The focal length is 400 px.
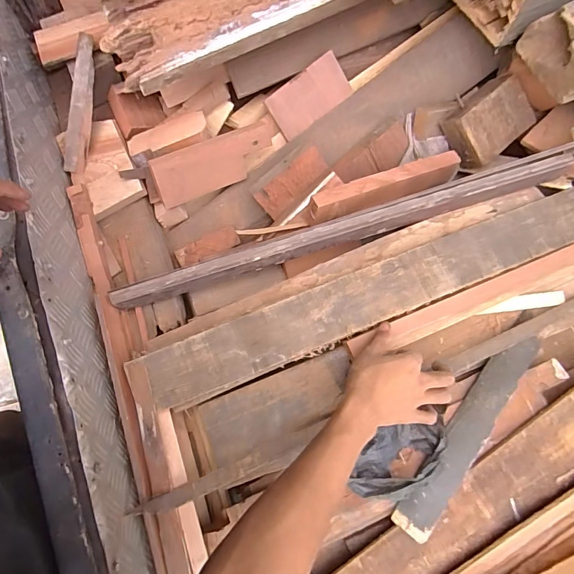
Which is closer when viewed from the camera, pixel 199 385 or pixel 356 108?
pixel 199 385

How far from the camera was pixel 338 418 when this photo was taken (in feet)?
1.402

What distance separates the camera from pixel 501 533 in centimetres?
52.1

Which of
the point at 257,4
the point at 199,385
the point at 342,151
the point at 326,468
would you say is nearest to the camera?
the point at 326,468

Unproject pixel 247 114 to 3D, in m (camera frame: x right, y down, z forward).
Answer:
(-0.071, -0.295, 0.683)

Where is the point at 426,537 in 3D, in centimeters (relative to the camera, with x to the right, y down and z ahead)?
(16.5, 30.3, 49.9)

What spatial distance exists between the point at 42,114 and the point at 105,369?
43.1 cm

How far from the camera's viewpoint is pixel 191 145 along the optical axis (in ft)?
2.019

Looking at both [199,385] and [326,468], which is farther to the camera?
[199,385]

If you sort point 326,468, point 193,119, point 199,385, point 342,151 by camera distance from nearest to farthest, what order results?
point 326,468 → point 199,385 → point 193,119 → point 342,151

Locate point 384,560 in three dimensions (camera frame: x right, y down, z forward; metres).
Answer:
(0.114, 0.331, 0.493)

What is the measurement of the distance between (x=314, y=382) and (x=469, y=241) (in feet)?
0.997

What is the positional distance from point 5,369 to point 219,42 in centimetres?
138.1

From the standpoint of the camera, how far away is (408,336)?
0.557 meters

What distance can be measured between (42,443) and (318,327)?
13.89 inches

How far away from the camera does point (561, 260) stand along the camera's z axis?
610 mm

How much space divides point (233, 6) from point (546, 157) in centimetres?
48.4

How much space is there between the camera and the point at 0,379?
131.8 cm

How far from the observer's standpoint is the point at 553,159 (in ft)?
1.991

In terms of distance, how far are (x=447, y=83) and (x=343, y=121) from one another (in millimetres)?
177

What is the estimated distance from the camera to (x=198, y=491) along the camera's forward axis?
0.471 meters

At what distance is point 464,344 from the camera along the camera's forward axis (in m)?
0.617

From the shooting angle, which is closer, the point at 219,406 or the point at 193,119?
the point at 219,406
